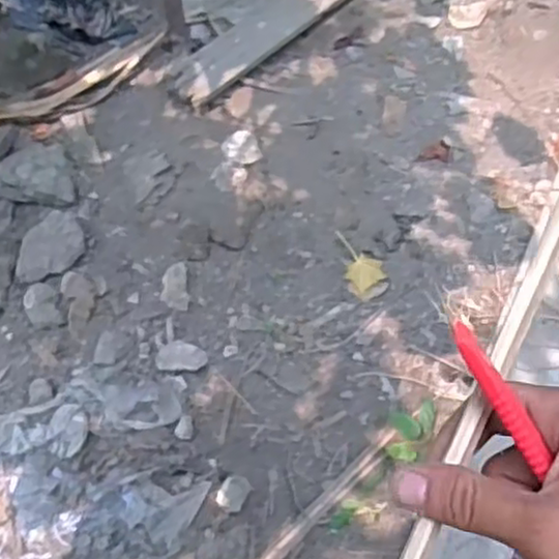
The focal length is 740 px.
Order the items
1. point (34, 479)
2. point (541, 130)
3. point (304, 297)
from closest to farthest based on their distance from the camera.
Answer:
point (34, 479), point (304, 297), point (541, 130)

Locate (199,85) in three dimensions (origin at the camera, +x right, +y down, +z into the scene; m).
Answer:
(-0.130, -0.315, 1.208)

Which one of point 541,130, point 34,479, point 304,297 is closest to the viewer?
point 34,479

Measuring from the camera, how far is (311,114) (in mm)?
1218

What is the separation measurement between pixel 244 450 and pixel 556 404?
67.9 centimetres

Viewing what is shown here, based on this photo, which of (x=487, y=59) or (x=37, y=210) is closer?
(x=37, y=210)

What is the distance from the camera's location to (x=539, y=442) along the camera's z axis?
0.30 metres

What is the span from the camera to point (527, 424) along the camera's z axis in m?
0.30

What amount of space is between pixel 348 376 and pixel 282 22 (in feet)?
2.12

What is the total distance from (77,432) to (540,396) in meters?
0.77

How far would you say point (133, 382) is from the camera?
1.00 meters

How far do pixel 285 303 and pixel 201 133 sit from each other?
1.089ft

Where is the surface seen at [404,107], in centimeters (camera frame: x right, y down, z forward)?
(20.4, -28.3, 122.2)

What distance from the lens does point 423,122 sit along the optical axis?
1212mm

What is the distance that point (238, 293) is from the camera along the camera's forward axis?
108.3 cm

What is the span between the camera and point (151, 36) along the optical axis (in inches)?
50.31

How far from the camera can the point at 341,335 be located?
1054mm

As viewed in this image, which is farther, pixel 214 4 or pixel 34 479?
pixel 214 4

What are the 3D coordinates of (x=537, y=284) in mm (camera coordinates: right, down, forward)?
(114, 2, 330)

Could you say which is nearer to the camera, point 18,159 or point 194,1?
point 18,159

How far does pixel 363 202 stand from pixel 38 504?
25.06 inches

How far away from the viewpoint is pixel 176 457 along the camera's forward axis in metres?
0.95

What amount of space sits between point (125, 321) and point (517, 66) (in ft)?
2.58
